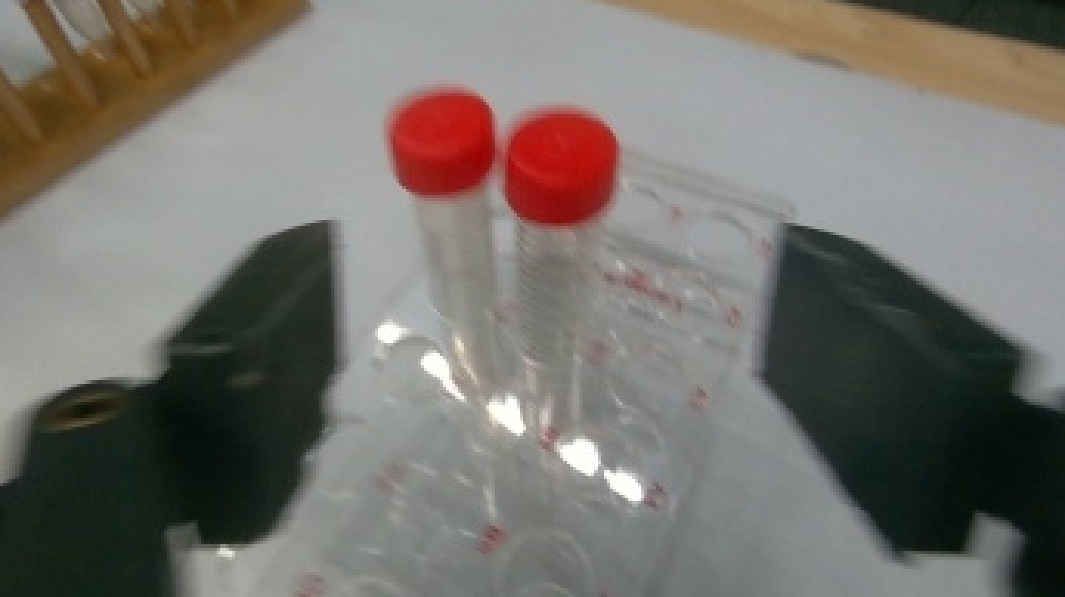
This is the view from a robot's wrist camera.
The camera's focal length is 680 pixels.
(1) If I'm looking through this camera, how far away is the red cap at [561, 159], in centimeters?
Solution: 11.6 centimeters.
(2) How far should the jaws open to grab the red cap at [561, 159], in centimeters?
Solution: 1.8 centimeters.
